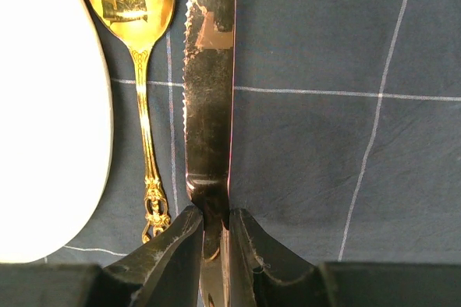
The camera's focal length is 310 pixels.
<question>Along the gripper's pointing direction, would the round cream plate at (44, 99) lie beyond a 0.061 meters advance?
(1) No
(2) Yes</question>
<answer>(1) No</answer>
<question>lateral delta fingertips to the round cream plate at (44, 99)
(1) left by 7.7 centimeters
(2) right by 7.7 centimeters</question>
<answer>(1) left by 7.7 centimeters</answer>
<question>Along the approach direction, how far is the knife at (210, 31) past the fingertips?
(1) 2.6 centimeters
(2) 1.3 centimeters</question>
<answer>(1) 2.6 centimeters</answer>
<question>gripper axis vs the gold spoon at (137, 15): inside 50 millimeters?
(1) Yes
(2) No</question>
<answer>(2) No</answer>
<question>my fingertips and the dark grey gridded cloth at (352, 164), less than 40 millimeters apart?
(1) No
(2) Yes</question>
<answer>(1) No</answer>
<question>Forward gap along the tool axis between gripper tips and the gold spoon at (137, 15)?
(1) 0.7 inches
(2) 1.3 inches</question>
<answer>(2) 1.3 inches</answer>
